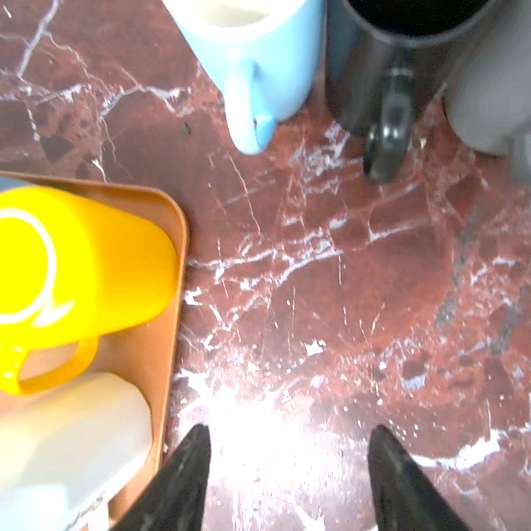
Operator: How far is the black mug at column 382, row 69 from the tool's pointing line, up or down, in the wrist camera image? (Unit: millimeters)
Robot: Up: 104 mm
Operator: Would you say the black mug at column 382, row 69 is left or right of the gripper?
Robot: Right
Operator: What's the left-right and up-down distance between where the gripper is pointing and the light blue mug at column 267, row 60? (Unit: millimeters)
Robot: Left: 7 mm, up: 107 mm
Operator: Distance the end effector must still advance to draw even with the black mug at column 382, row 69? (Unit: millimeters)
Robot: 114 mm
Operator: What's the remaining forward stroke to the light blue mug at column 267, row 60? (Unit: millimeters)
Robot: 116 mm
